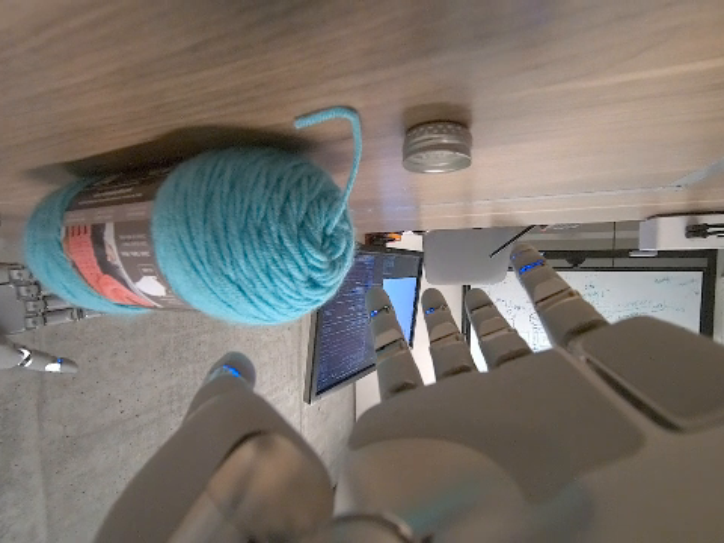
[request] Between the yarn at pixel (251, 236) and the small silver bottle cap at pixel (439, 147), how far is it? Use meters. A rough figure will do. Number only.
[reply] 0.10
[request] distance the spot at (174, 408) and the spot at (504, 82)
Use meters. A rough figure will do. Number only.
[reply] 1.43
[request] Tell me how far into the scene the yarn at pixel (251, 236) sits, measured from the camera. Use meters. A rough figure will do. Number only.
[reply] 0.17
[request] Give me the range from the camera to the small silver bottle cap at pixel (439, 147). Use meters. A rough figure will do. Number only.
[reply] 0.17
